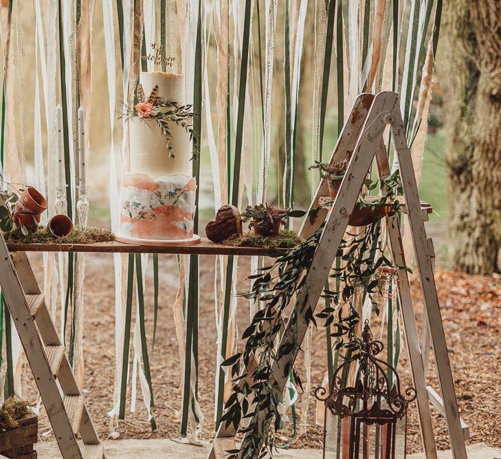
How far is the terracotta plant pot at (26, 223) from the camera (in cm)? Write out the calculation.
Endpoints: (13, 221), (39, 221)
Real span ≈ 7.9 cm
Apparent span = 39 − 13 = 26 px
Focal length ≈ 600 px
Distance from the camera = focal length × real span / apparent span = 600 × 7.9 / 26 = 182.3 cm
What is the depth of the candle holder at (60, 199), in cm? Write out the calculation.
Endpoints: (60, 185), (60, 214)
Real span ≈ 9.2 cm
Apparent span = 214 − 185 = 29 px
Distance from the camera = focal length × real span / apparent span = 600 × 9.2 / 29 = 190.3 cm
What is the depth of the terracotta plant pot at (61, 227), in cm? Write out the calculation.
Endpoints: (47, 226), (73, 226)
Real span ≈ 7.7 cm
Apparent span = 73 − 47 = 26 px
Distance from the camera = focal length × real span / apparent span = 600 × 7.7 / 26 = 177.7 cm
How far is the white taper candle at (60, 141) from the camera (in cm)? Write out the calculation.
Endpoints: (58, 105), (61, 188)
Real span ≈ 27.0 cm
Apparent span = √((61 − 58)² + (188 − 105)²) = 83 px
Distance from the camera = focal length × real span / apparent span = 600 × 27.0 / 83 = 195.2 cm
